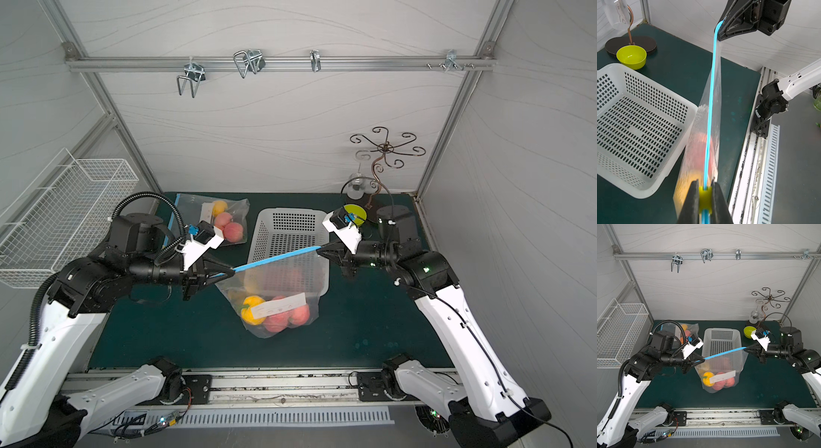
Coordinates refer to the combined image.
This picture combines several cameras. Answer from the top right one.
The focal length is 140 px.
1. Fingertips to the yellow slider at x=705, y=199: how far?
About 1.1 cm straight-line.
